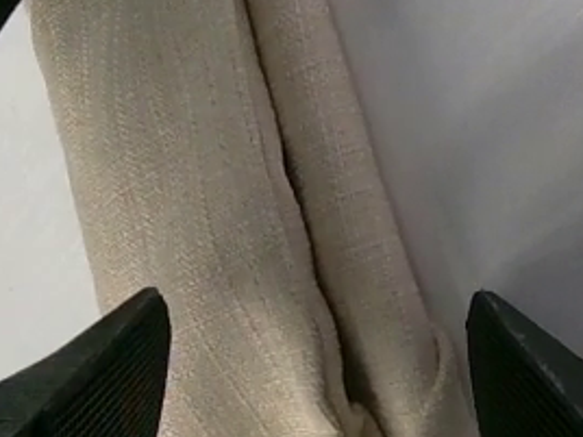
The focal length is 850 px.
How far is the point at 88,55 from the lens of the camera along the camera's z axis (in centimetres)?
22.0

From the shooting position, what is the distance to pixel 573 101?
0.130 m

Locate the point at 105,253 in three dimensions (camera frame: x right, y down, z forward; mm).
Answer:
(-48, 9, 222)

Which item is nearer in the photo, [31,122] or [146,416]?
[146,416]

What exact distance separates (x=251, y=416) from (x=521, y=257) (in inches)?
2.73

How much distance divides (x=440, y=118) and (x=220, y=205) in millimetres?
58

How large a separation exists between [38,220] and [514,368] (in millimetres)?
194

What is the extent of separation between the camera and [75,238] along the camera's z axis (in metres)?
0.254

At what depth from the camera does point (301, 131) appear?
0.567 ft

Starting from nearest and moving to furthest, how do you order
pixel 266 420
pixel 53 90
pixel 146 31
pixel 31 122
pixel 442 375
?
pixel 442 375, pixel 266 420, pixel 146 31, pixel 53 90, pixel 31 122

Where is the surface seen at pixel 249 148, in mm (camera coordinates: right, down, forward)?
(-9, -15, 179)

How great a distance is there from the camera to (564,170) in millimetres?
134

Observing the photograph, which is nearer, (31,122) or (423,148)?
(423,148)

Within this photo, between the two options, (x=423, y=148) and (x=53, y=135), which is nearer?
(x=423, y=148)

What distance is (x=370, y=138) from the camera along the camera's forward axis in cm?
16.3

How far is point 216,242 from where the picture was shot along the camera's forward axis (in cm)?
19.0

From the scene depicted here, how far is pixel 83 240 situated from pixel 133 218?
2.6 centimetres

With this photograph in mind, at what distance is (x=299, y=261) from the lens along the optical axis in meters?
0.173

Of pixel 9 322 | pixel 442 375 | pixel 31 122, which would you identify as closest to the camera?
pixel 442 375

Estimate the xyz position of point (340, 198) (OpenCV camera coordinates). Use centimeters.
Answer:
(1.0, -0.4, 16.8)

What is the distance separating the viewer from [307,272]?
17.2 cm

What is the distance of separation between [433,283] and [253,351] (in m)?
0.044
